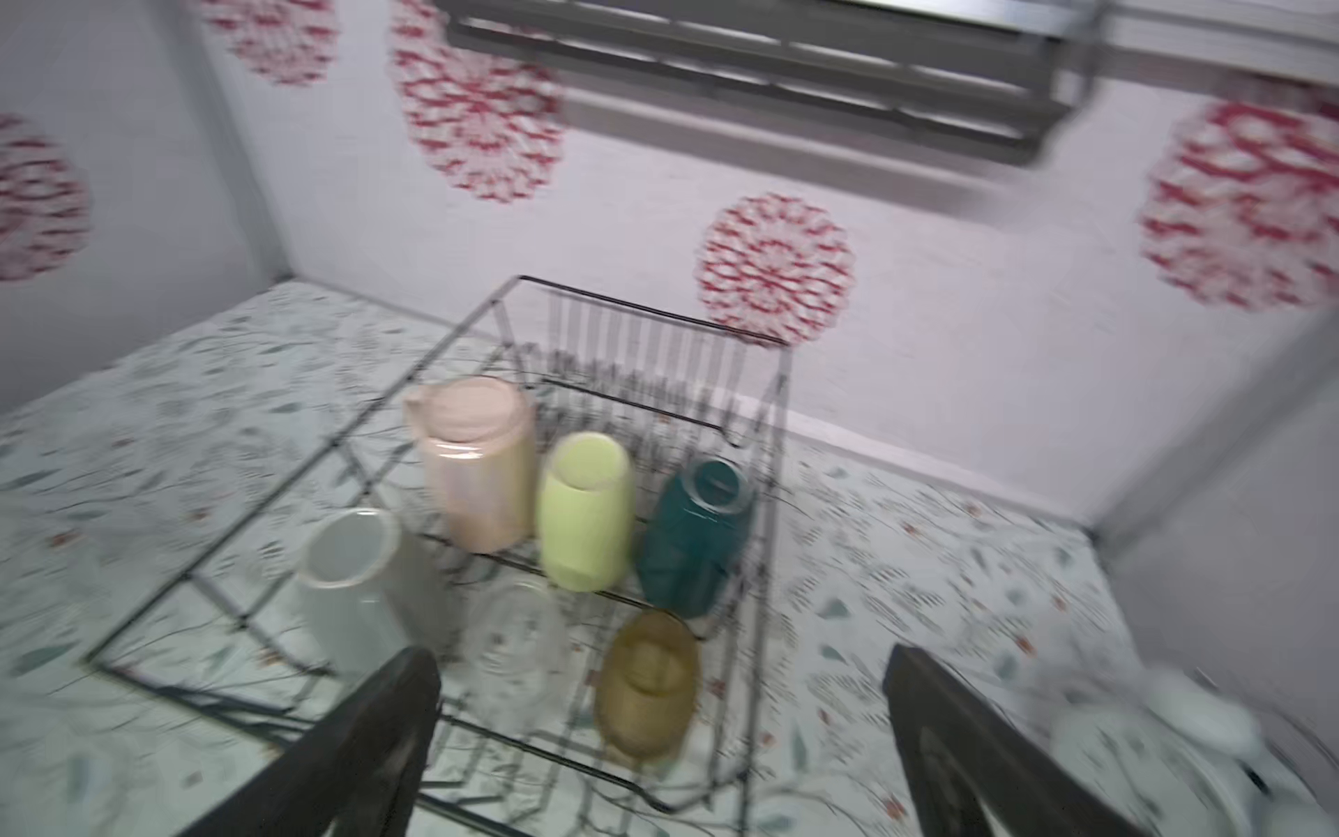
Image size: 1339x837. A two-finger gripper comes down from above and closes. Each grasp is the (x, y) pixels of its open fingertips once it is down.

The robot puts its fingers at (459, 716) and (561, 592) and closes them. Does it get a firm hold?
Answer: Yes

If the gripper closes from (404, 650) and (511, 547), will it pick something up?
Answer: No

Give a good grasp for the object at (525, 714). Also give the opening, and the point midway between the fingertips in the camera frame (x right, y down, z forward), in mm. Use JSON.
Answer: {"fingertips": [[452, 677], [580, 626]], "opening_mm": 79, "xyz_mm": [-93, 145, 298]}

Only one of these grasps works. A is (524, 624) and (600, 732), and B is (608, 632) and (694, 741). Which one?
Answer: B

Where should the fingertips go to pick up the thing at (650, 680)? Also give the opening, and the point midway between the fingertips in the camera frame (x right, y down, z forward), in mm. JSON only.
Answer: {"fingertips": [[585, 664], [713, 705]], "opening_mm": 82, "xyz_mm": [-10, 161, 290]}

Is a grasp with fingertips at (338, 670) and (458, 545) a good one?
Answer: No

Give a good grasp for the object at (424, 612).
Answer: [[304, 647], [425, 526]]

